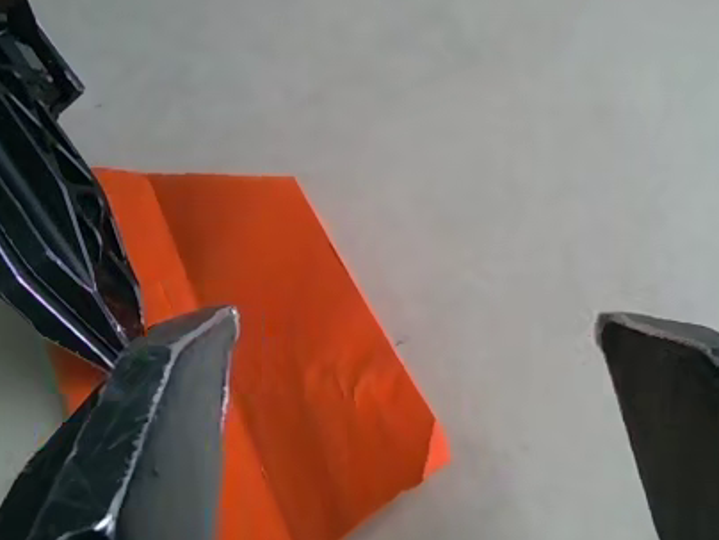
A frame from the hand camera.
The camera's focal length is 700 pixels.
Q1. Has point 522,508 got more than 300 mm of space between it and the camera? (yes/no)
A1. No.

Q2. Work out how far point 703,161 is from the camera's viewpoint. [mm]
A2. About 159 mm from the camera.

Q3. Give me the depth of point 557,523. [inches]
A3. Approximately 5.1 in.

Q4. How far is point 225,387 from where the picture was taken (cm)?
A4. Around 10.9 cm.

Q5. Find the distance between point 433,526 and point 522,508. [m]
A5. roughly 0.017 m

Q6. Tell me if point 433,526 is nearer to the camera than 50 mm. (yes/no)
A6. No.

